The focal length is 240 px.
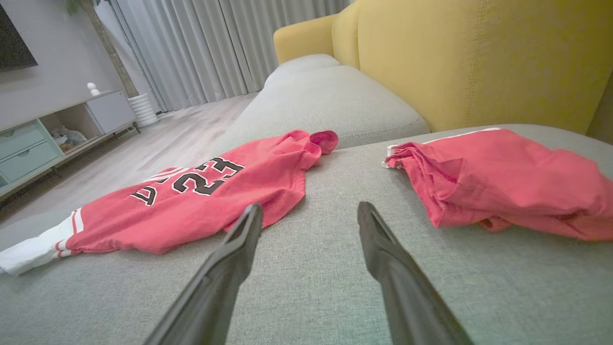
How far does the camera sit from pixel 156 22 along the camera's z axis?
296.9cm

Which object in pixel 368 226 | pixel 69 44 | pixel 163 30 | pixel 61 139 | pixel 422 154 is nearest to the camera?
pixel 368 226

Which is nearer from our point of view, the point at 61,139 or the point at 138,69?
the point at 61,139

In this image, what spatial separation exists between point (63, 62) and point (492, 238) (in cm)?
349.4

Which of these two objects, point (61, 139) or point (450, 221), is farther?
point (61, 139)

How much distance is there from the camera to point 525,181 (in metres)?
0.169

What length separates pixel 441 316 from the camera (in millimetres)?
61

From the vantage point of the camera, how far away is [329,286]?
168 millimetres

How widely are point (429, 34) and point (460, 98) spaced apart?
0.177 m

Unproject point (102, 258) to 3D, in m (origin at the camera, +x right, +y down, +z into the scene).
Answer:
(-0.218, 0.071, 0.245)

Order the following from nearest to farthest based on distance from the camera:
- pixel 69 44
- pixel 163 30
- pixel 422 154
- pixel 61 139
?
1. pixel 422 154
2. pixel 61 139
3. pixel 69 44
4. pixel 163 30

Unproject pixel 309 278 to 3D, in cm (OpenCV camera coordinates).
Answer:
(0.2, 6.5, 17.6)

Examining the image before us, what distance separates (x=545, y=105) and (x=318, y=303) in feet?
1.893

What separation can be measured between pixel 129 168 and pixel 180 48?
230.9cm

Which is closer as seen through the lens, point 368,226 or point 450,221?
point 368,226

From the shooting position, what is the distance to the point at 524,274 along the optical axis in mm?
149

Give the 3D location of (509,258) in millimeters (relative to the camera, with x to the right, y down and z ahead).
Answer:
(142, 47, 161)

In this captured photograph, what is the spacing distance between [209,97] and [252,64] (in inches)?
31.73

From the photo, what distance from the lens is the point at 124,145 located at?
232.2 cm

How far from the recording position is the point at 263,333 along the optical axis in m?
0.150

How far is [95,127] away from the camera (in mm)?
2135

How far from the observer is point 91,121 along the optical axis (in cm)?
210.7

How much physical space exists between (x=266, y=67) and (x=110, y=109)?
6.358 ft
